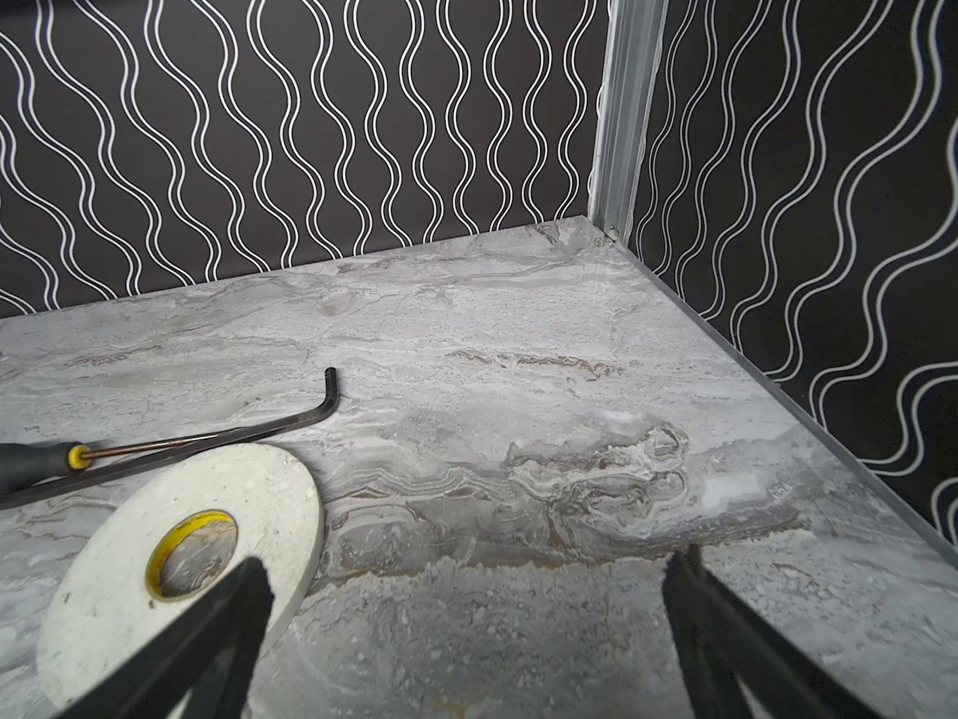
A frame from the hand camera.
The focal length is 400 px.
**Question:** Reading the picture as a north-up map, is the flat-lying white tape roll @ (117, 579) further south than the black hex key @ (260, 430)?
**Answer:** Yes

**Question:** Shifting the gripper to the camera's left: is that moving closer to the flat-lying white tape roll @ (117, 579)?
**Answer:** Yes

